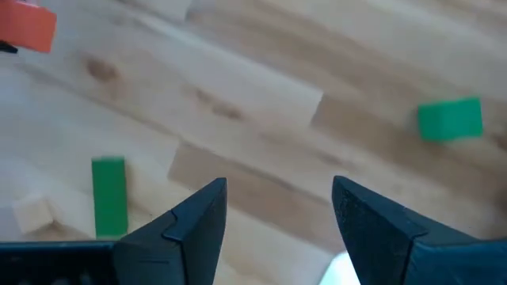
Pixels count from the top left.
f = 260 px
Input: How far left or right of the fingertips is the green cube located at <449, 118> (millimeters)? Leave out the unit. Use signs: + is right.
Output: 138
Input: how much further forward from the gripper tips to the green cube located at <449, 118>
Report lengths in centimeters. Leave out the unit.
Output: 9.6
